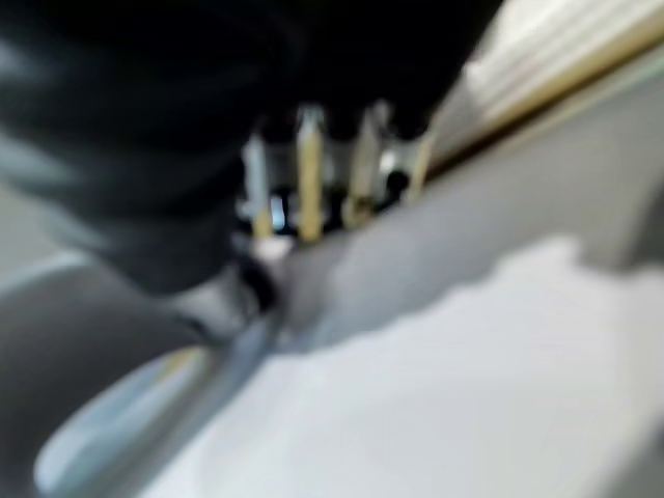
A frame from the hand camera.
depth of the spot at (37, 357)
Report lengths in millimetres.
Roughly 116 mm from the viewpoint.
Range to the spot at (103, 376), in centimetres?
Its depth is about 12.3 cm.
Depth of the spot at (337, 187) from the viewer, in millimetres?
Estimated at 132 mm.
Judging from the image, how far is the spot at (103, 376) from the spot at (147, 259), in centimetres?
Close to 7.3 cm.
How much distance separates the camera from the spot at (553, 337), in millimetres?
I'd say 98 mm.
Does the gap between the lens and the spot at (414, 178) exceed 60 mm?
Yep.
